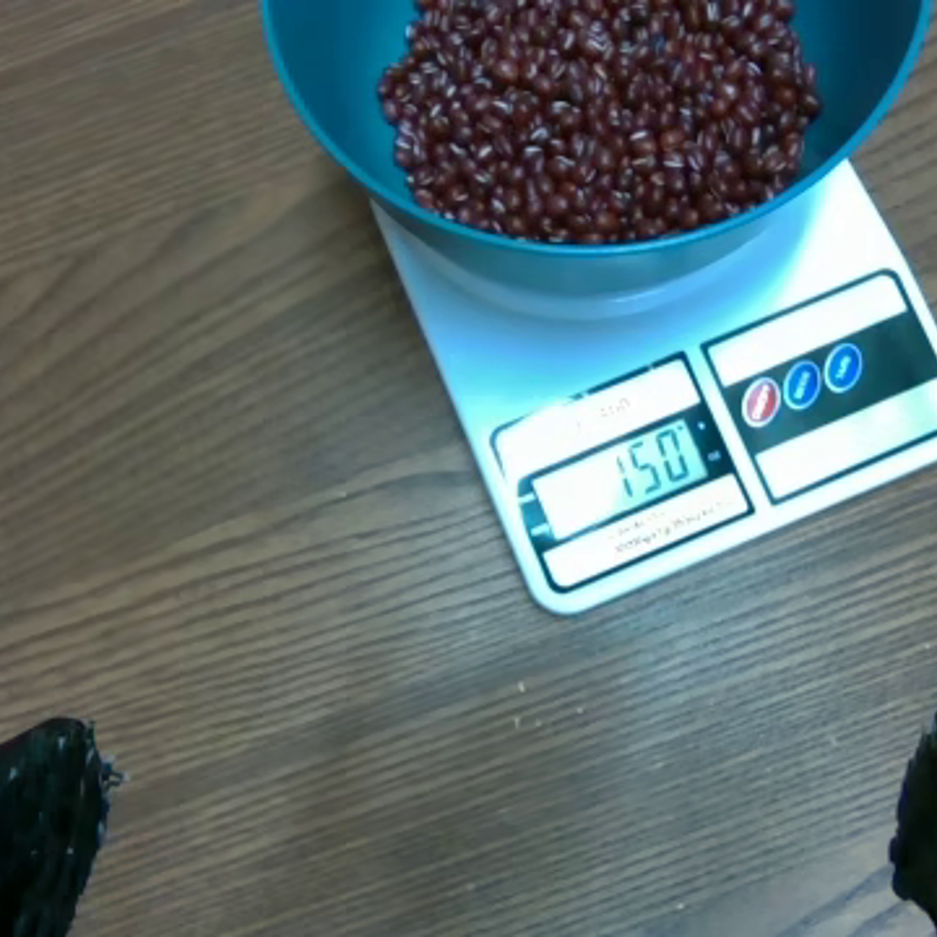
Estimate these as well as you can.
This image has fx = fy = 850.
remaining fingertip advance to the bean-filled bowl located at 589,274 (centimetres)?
~13.9 centimetres
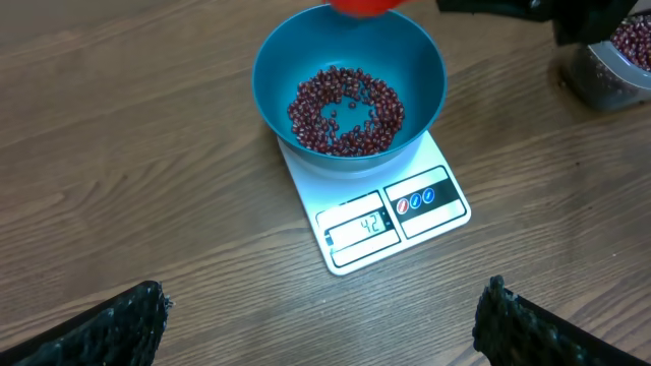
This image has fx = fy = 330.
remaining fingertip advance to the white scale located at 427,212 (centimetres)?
~20.8 centimetres
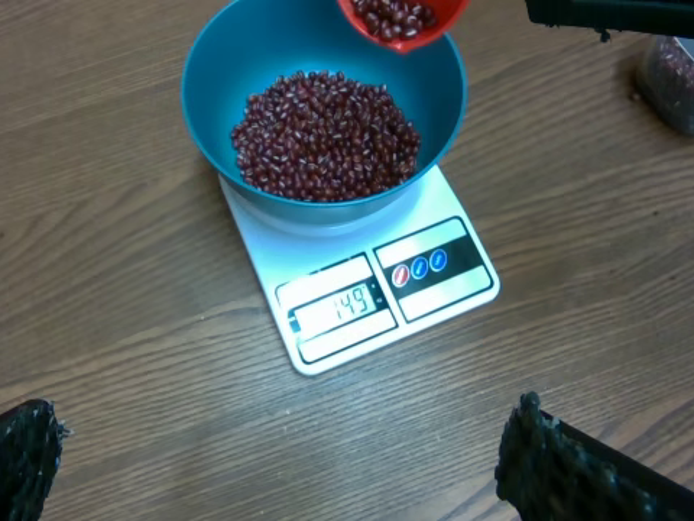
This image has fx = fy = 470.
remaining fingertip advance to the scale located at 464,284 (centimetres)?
~21.0 centimetres
